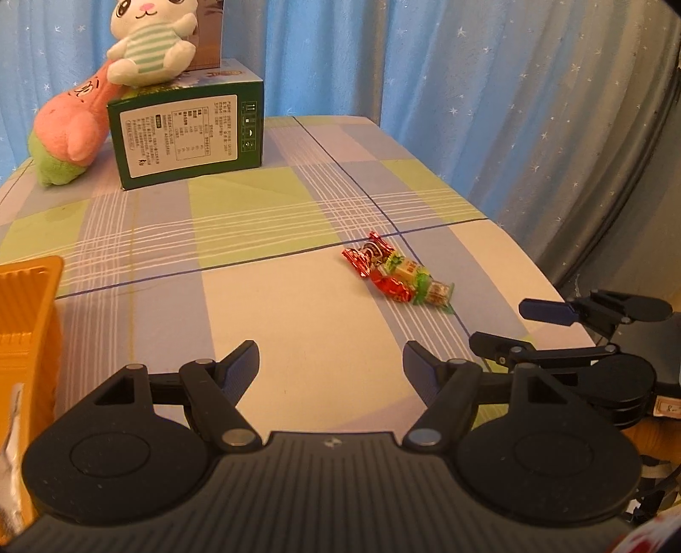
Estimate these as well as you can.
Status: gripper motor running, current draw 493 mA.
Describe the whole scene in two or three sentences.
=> A table with a checked covering holds a few shiny wrapped candies near its middle, with plush toys and a green box at the back. An orange plastic container sits at the left edge, and blue curtains with a star pattern hang behind. Black gripper jaws reach in from the bottom, and another black gripper is visible at the right.
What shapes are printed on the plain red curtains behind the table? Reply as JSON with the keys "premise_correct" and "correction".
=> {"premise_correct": false, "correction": "The curtains are blue, not plain red, and they have small stars on them."}
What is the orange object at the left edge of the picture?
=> A plastic basket
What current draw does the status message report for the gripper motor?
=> The gripper motor is drawing 493 mA.
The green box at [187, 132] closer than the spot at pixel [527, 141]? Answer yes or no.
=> yes
